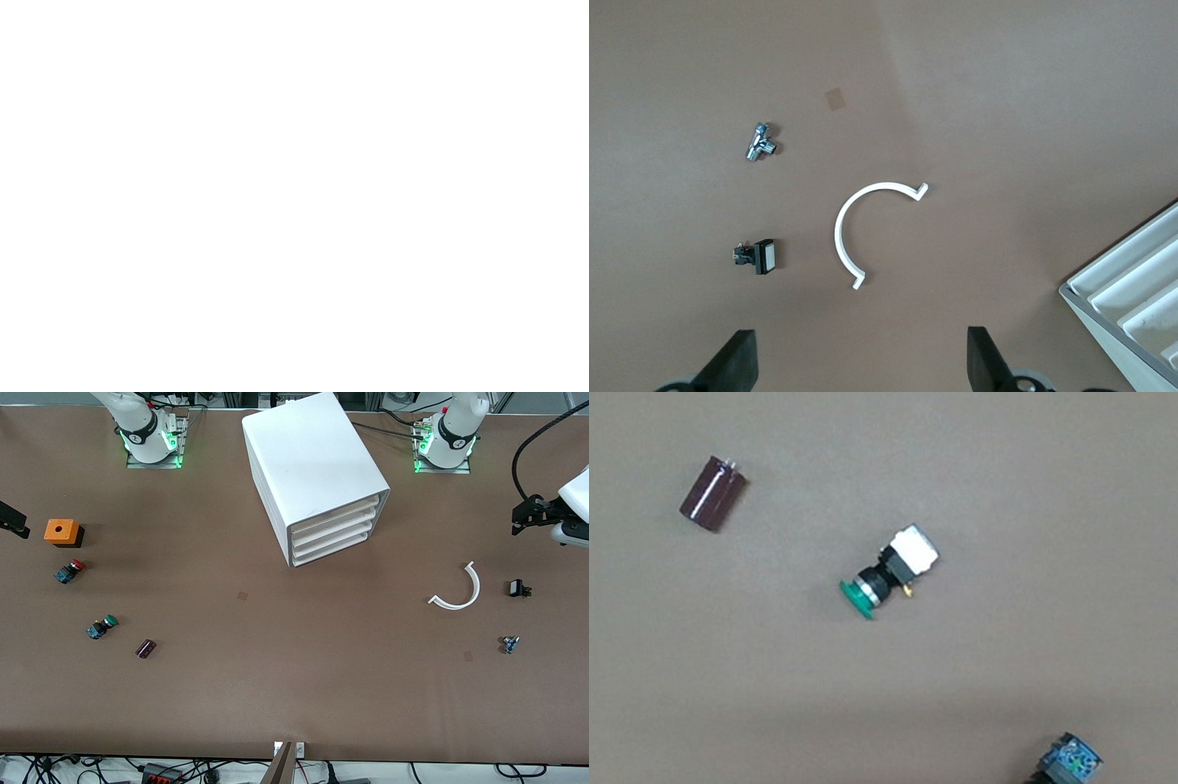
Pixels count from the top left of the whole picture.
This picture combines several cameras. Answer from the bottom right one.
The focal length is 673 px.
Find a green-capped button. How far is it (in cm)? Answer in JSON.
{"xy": [887, 578], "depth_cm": 53.6}
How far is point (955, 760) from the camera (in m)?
0.58
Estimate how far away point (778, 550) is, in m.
0.55
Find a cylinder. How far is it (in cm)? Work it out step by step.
Location: (716, 493)
Edge pixels: (697, 522), (732, 463)
Size in the image = √((732 − 697)² + (522 − 463)²) = 69 px
Real size ≈ 5.3 cm
Depth = focal length × real size / size in the image = 673 × 5.3 / 69 = 51.7 cm
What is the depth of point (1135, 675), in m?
0.57
